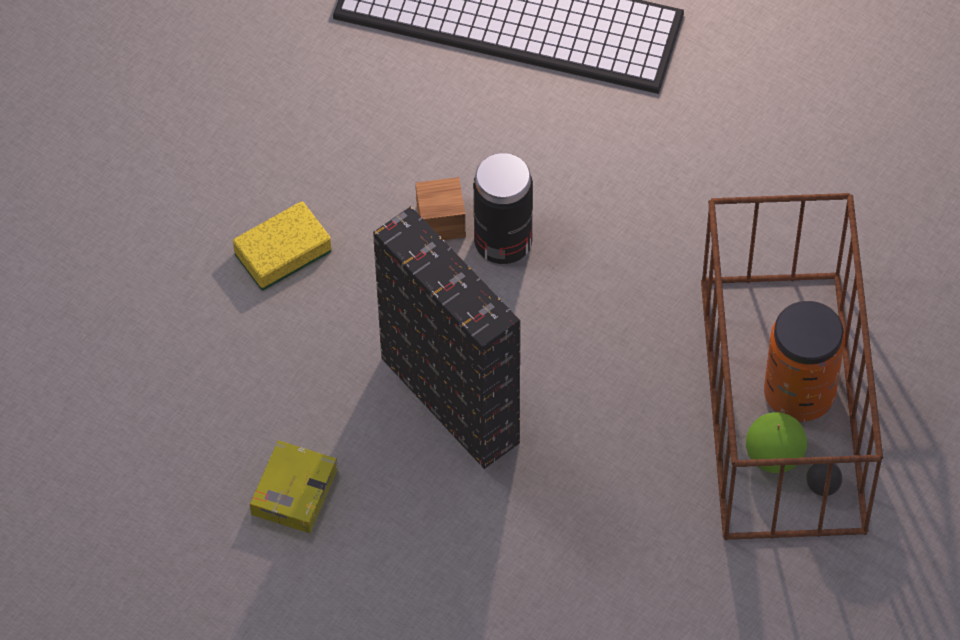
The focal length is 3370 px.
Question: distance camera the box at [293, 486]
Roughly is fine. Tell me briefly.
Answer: The z-distance from the camera to the box at [293, 486] is 4.0 m.

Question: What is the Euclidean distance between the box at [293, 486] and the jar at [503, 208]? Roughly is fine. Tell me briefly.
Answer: The Euclidean distance from the box at [293, 486] to the jar at [503, 208] measures 0.4 m.

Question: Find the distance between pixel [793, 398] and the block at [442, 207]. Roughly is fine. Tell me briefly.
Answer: Between pixel [793, 398] and the block at [442, 207], the distance is 0.5 m.

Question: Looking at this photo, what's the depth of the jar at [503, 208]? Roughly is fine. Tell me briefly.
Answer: Seen from the camera, the jar at [503, 208] lies at a depth of 4.0 m.

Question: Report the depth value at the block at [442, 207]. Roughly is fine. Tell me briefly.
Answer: In this image, the depth of the block at [442, 207] is roughly 4.1 m.

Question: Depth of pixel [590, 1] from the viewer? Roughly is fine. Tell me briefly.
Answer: The distance from the camera to pixel [590, 1] is 4.3 m.

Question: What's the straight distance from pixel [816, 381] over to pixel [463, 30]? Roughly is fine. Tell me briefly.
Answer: As the crow flies, pixel [816, 381] to pixel [463, 30] is 0.7 m.

